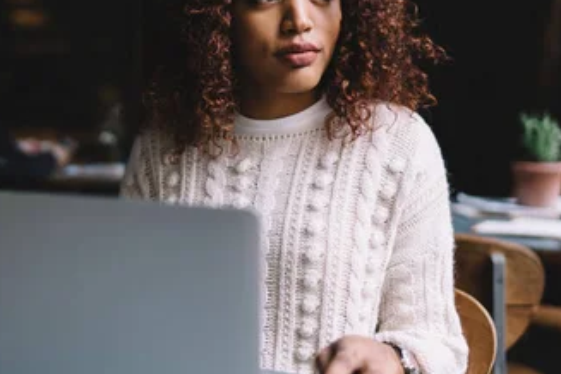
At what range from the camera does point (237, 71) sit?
1582mm

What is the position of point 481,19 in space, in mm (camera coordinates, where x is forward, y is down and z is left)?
(3773, -638, -762)

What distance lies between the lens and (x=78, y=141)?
12.5ft

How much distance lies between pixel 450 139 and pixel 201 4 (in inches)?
96.8

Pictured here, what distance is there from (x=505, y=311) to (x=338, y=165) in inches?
33.4

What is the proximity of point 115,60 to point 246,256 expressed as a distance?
123 inches

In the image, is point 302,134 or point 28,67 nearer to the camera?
point 302,134

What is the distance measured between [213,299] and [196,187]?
76 centimetres

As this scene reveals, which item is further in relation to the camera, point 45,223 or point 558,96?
point 558,96

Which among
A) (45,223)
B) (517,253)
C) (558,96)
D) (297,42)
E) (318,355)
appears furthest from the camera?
(558,96)

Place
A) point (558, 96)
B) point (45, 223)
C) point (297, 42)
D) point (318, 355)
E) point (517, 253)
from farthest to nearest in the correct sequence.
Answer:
point (558, 96)
point (517, 253)
point (297, 42)
point (318, 355)
point (45, 223)

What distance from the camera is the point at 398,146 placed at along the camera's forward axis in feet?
4.84

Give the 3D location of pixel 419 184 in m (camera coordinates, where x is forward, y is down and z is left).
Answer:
(1.46, 0.00, -0.20)

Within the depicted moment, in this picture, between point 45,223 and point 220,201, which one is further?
point 220,201

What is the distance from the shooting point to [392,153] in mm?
1471

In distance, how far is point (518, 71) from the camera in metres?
3.76

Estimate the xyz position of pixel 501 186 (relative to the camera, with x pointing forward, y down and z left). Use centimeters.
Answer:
(381, 0, -85)

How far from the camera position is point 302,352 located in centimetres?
144

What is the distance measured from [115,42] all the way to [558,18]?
168cm

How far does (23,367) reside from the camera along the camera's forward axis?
2.86 feet

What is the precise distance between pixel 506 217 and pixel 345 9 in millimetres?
1453

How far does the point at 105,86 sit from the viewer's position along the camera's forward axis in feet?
12.5

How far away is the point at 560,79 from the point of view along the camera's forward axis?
371cm
